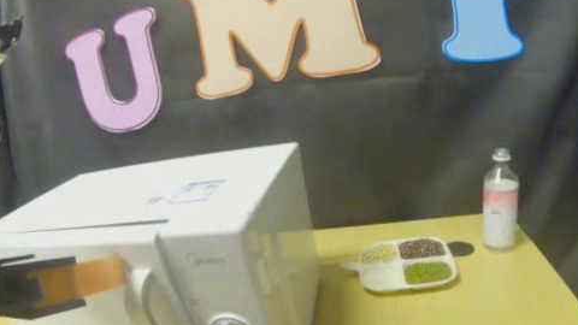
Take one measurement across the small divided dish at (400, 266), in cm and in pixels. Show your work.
Real size ≈ 15.8 cm
Edge pixels: (357, 270), (453, 259)
Size in pixels = √((453 − 357)² + (270 − 259)²) = 97 px
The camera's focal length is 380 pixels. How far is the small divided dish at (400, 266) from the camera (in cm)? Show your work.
Distance from the camera = focal length × real size ÷ size in pixels = 380 × 15.8 ÷ 97 = 61.9 cm
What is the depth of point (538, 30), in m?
0.568
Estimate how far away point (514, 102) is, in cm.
63.9
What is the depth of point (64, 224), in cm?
34.9
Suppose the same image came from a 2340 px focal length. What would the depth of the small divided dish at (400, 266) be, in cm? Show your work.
Distance from the camera = focal length × real size ÷ size in pixels = 2340 × 15.8 ÷ 97 = 381.2 cm
